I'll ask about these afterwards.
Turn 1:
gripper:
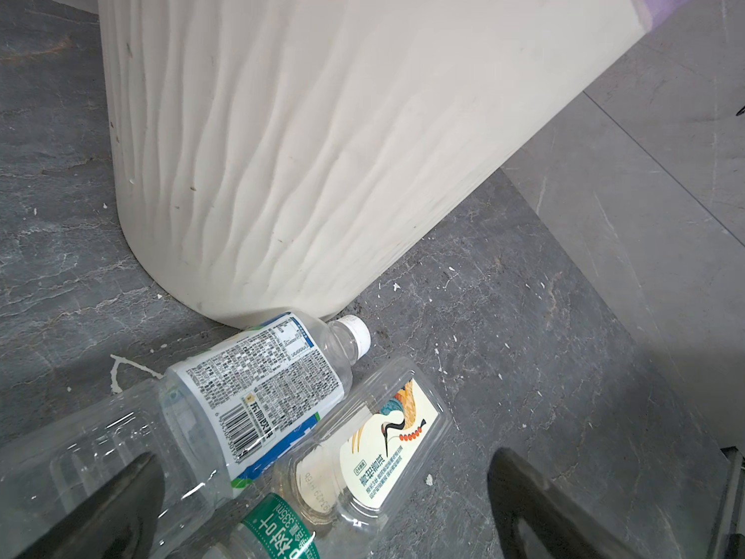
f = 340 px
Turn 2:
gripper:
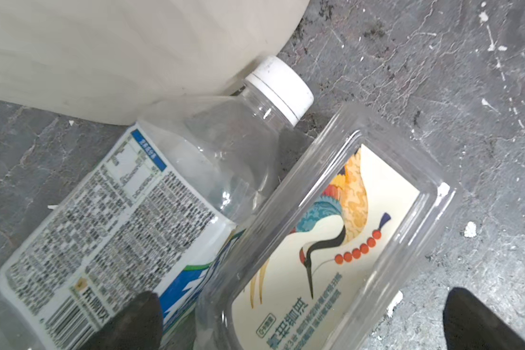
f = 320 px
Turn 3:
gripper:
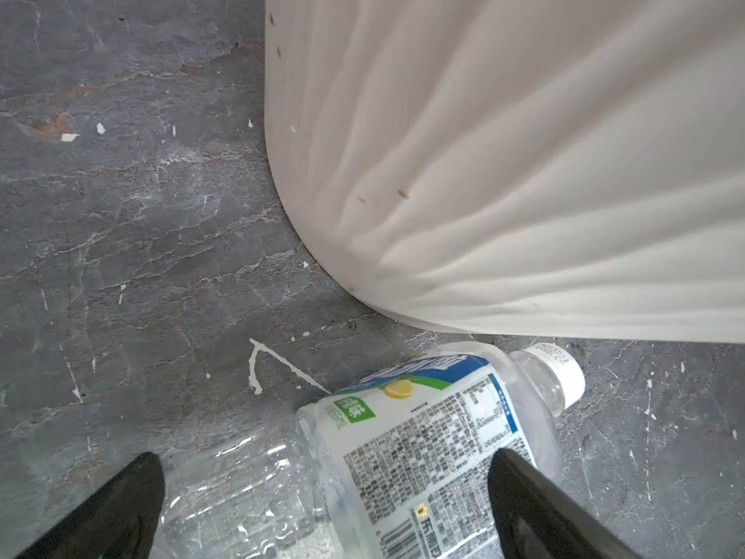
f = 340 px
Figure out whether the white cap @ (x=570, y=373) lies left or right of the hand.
right

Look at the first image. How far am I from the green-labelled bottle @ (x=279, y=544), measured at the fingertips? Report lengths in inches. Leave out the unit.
3.1

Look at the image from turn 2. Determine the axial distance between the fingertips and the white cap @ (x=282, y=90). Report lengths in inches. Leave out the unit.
2.7

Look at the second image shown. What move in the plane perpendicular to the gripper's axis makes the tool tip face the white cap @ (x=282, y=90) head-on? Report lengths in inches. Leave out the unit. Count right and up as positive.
(-0.3, +1.6)

